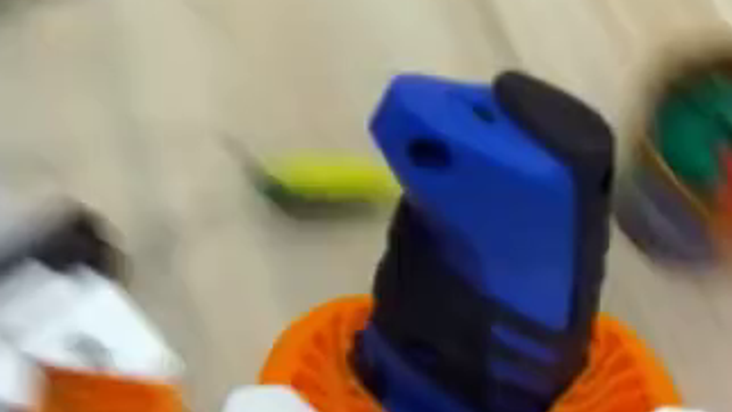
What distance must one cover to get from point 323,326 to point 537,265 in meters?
0.050

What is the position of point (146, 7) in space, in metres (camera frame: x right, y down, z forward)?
(-0.157, -0.142, 0.633)

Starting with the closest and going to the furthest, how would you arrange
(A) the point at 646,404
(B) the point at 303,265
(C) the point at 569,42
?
(A) the point at 646,404 → (B) the point at 303,265 → (C) the point at 569,42

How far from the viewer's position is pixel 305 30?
0.634 metres

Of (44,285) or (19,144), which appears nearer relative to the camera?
(44,285)

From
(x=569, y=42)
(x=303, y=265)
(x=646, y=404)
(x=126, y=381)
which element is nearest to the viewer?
(x=646, y=404)

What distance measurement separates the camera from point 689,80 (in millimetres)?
537

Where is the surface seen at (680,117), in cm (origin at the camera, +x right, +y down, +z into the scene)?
(20.7, -5.9, 53.7)

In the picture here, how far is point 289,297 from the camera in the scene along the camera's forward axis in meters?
0.537

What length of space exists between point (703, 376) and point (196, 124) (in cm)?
38.5

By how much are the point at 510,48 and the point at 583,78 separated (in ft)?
0.197

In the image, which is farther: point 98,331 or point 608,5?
point 608,5

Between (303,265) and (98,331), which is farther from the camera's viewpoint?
(303,265)

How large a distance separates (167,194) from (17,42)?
159mm

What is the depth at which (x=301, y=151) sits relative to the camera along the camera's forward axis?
0.588m

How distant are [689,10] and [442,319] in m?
0.602

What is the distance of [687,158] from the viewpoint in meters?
0.533

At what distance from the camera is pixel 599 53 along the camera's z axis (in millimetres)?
648

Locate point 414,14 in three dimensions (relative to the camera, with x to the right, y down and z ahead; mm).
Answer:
(39, -146, 650)

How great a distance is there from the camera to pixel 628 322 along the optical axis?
0.546m

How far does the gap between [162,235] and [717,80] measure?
1.242 ft

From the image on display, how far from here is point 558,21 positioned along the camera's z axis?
65.9 centimetres

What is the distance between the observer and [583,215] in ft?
0.470
